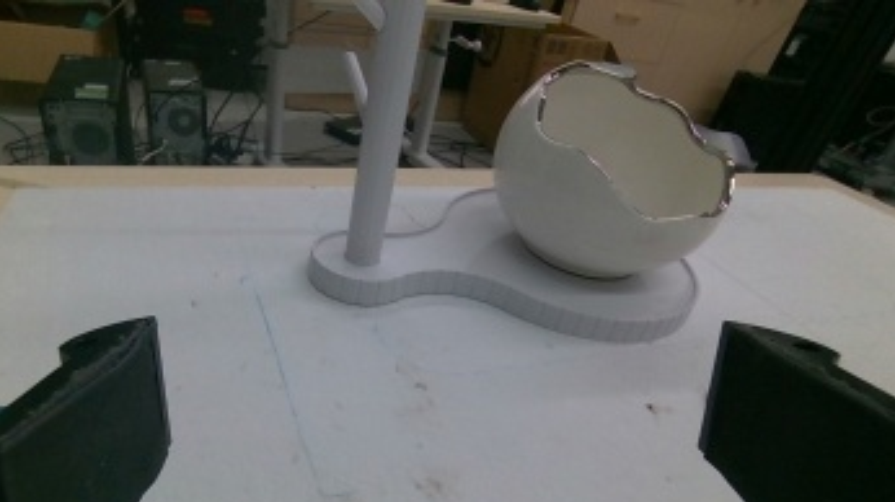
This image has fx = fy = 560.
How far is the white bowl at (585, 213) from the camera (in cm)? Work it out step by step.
Physical size ~ 12.3 cm
Opposite edges: (523, 97), (681, 254)
Size in the image = sqrt((681 - 523)**2 + (254 - 97)**2) = 223 px
Depth = focal length * physical size / size in the image = 560 * 12.3 / 223 = 30.9 cm
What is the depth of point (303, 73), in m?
2.266
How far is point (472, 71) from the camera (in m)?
2.604
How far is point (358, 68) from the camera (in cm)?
29.3
